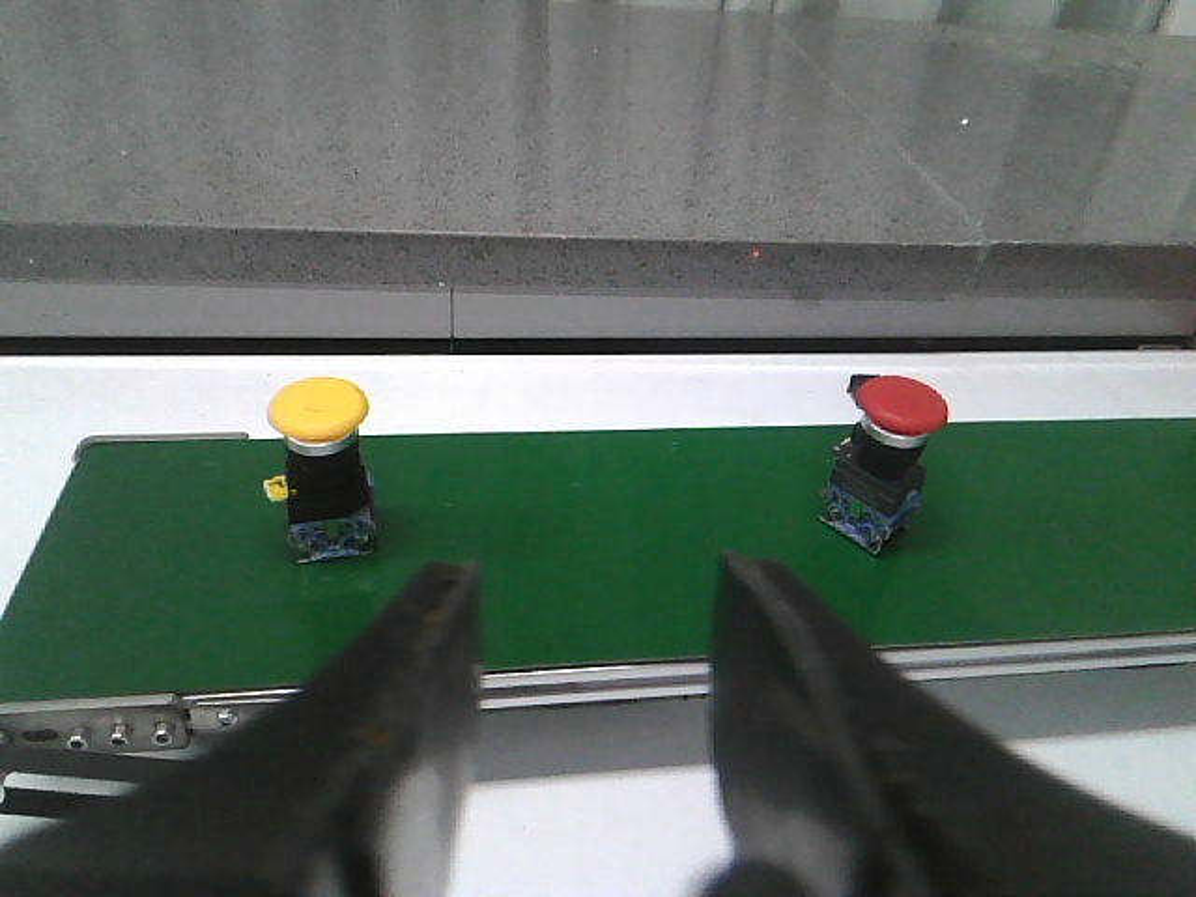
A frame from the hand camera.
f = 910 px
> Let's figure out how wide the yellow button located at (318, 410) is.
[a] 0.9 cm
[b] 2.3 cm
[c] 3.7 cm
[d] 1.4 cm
c
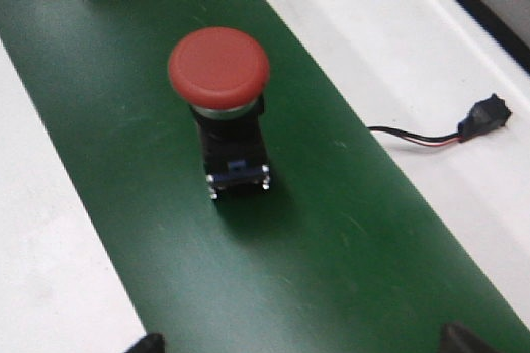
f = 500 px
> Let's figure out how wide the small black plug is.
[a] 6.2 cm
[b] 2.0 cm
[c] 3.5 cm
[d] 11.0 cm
b
